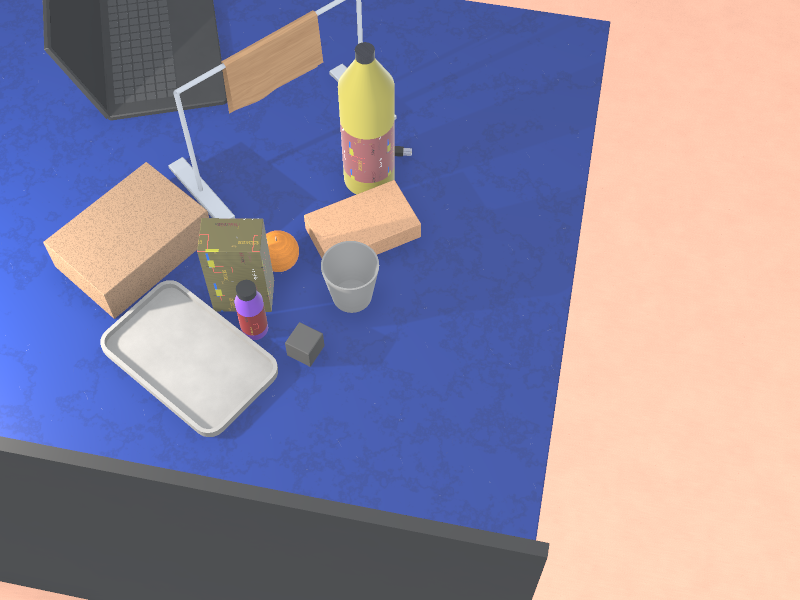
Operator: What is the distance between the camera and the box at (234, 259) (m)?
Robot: 1.64 meters
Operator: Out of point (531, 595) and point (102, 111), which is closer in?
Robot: point (531, 595)
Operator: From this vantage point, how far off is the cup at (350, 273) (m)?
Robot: 1.79 meters
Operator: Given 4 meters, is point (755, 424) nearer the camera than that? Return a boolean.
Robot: true
